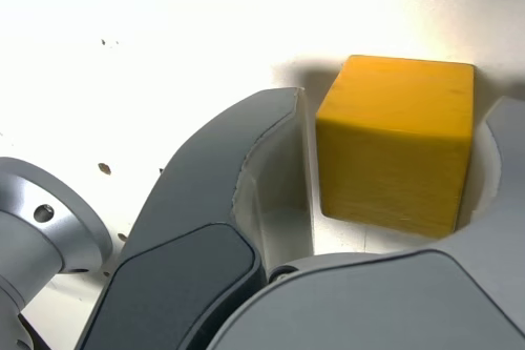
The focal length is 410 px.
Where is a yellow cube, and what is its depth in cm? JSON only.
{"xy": [394, 118], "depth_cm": 10.6}
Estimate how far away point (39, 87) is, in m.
0.213
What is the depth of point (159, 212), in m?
0.079
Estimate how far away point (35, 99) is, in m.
0.220
